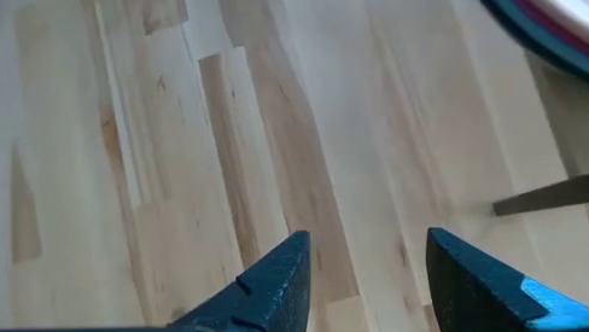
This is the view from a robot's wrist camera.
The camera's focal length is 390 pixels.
Input: What's the camera's distance to the point at (345, 135)? I need it in inches.
Output: Maybe 12.6 inches.
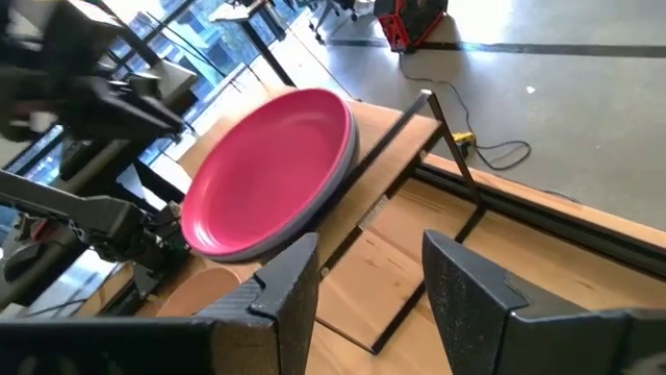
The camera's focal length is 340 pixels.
Input: What's the camera's distance to the point at (589, 297)? I need it in inches.
Output: Maybe 11.4 inches.
